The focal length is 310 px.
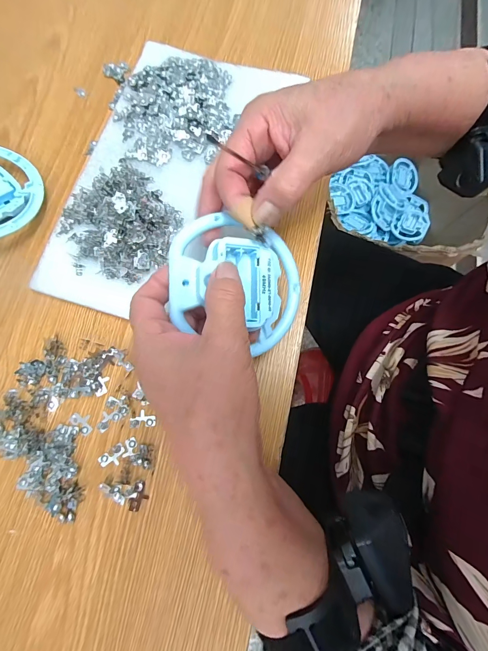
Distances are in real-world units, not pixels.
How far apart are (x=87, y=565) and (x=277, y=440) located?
6.57 inches

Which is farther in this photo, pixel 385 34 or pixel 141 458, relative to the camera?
pixel 385 34

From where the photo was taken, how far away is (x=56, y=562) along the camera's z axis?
0.233 metres

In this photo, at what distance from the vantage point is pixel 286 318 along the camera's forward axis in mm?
241

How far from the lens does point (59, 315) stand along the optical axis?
0.916 ft

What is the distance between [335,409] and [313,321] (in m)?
0.269

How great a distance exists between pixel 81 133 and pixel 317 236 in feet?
0.890

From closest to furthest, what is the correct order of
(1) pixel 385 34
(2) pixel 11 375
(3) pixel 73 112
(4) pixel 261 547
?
1. (4) pixel 261 547
2. (2) pixel 11 375
3. (3) pixel 73 112
4. (1) pixel 385 34

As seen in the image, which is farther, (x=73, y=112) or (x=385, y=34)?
(x=385, y=34)

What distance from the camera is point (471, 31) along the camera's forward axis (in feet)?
4.793

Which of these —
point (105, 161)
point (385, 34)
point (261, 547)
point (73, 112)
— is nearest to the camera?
point (261, 547)

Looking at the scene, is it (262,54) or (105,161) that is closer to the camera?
(105,161)

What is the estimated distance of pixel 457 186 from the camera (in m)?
0.235

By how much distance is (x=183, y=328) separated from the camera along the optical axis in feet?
0.682

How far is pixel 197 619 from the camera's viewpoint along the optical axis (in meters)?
0.230

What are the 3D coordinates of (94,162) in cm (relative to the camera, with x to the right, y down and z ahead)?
(-14.8, -16.1, 31.1)

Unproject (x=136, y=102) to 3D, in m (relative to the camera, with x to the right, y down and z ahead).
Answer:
(-0.111, -0.231, 0.327)

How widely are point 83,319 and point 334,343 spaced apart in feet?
1.462

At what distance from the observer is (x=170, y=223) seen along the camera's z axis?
0.290 meters

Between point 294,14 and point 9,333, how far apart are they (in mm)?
484

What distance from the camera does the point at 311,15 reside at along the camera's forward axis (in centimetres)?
38.6

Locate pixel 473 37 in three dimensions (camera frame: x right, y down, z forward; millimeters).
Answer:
(1074, -1347, 1473)

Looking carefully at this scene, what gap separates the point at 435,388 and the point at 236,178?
0.684ft
